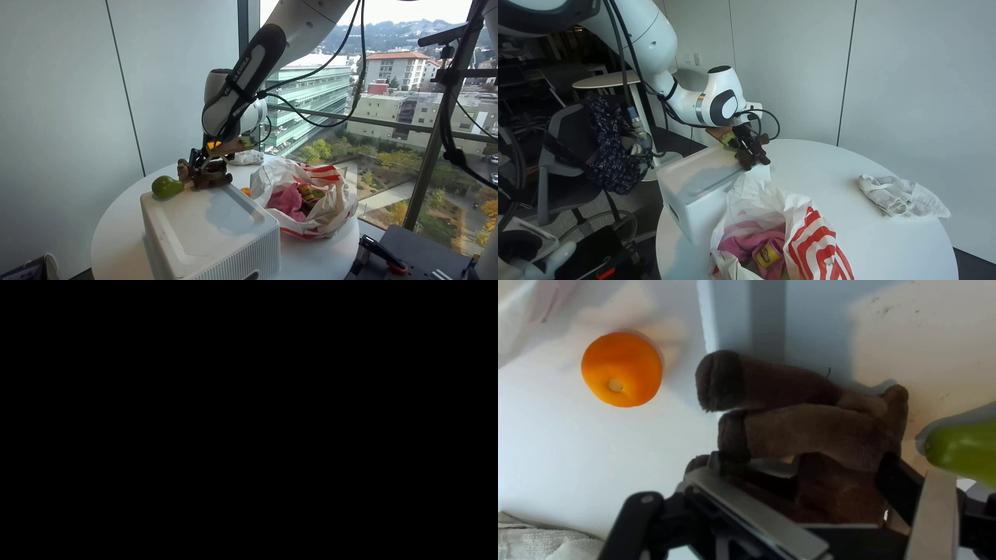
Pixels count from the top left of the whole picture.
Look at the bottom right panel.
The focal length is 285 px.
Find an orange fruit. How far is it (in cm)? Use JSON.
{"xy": [621, 371], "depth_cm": 27.1}
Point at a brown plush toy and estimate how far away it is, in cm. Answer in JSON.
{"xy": [816, 431], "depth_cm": 13.6}
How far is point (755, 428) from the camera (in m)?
0.135
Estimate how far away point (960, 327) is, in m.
0.161
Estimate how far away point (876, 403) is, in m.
0.158
